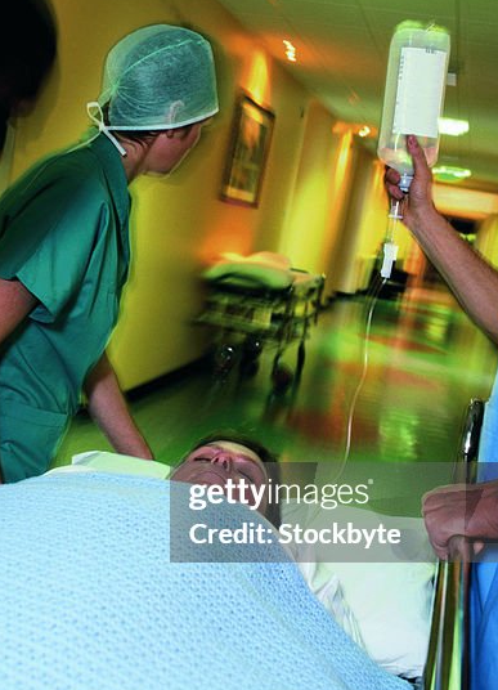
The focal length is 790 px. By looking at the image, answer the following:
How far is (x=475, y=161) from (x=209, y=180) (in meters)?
6.76

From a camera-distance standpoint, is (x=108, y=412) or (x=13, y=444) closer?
(x=13, y=444)

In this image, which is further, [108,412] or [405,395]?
[405,395]

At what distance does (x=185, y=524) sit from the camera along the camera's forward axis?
1.22 meters

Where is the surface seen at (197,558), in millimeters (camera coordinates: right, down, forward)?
(-75, 306, 1168)

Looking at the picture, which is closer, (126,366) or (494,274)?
(494,274)

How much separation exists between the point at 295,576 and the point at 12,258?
67 cm

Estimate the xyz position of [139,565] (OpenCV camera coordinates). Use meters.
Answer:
(-0.15, 0.29, 1.07)

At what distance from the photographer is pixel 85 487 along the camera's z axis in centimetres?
128

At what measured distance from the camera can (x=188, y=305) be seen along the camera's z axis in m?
6.24

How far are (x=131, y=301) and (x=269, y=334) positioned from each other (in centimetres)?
168

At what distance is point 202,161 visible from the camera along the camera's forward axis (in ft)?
19.6

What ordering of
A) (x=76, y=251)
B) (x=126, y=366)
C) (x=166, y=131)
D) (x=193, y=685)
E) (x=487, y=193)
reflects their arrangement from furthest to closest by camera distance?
1. (x=487, y=193)
2. (x=126, y=366)
3. (x=166, y=131)
4. (x=76, y=251)
5. (x=193, y=685)

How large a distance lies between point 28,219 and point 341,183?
36.7 ft

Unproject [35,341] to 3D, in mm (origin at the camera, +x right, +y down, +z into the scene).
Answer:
(-389, -7, 1430)

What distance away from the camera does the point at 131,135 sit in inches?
66.1

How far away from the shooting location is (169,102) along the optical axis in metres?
1.64

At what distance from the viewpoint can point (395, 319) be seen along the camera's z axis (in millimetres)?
13620

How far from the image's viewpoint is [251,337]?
21.0 feet

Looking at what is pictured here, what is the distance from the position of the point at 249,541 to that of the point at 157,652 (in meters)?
0.36

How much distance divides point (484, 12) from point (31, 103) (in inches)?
169

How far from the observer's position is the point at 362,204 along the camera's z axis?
14.3m

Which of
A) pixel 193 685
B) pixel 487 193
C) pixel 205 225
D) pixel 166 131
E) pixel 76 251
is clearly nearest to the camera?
pixel 193 685
